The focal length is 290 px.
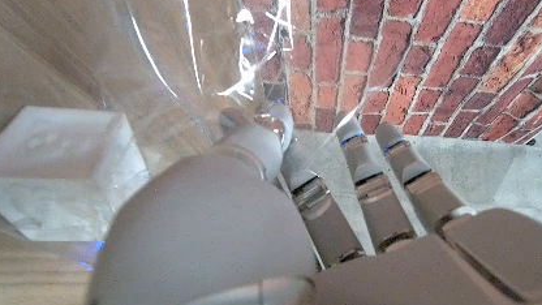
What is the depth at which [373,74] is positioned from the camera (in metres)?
0.692

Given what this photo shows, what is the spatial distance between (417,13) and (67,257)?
0.603m

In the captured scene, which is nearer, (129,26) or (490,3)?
(129,26)

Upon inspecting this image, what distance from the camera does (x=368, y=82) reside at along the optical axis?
0.719m

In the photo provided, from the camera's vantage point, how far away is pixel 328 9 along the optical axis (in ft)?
1.860

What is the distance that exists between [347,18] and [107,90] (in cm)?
45.7

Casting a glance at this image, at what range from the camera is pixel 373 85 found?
2.377 feet

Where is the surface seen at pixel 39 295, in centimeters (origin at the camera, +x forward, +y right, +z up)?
(20.9, -14.8, -8.7)

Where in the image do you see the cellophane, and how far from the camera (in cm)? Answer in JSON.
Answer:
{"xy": [189, 28], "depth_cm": 39.9}

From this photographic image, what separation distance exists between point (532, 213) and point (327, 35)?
0.832m

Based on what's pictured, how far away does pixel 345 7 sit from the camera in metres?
0.555

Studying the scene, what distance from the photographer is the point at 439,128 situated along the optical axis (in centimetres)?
84.6

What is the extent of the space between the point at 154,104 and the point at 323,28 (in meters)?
0.404

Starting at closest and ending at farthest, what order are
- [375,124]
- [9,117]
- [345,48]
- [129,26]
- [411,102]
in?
[9,117], [129,26], [345,48], [411,102], [375,124]

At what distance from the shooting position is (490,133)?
838mm

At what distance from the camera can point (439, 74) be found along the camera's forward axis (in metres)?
0.657

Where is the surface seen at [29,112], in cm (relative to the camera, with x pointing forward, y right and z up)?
(20.0, -13.8, 1.9)

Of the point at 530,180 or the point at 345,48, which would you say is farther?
the point at 530,180
